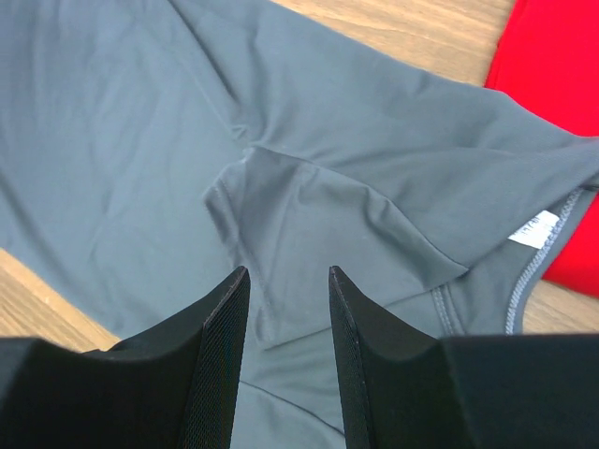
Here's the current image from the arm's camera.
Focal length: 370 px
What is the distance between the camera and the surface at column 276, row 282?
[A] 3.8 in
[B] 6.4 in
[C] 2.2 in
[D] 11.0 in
D
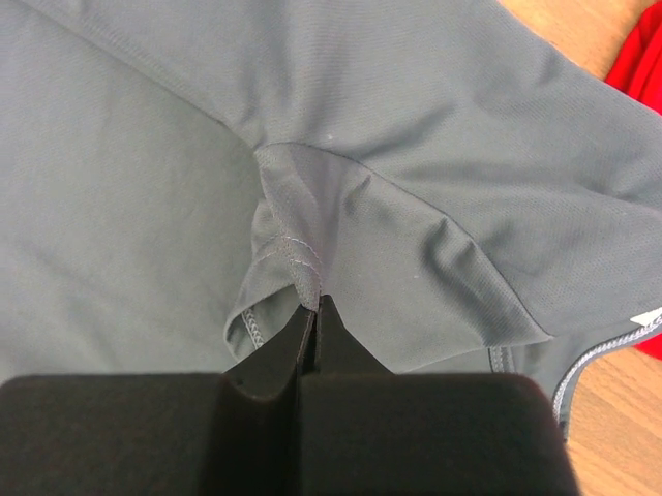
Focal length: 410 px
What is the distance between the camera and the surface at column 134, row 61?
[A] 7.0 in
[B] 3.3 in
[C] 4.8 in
A
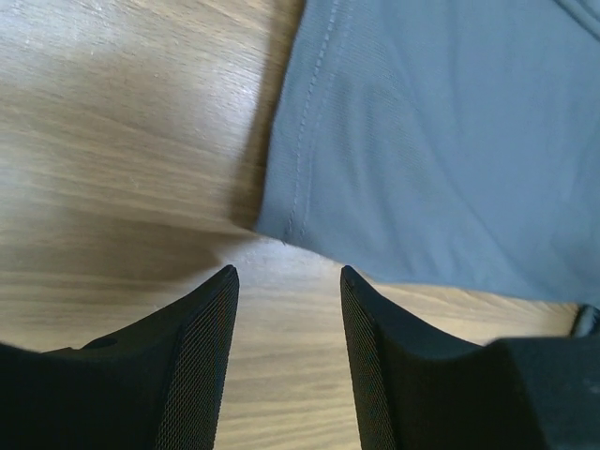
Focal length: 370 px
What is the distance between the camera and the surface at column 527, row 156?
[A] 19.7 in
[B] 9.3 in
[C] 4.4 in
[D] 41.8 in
B
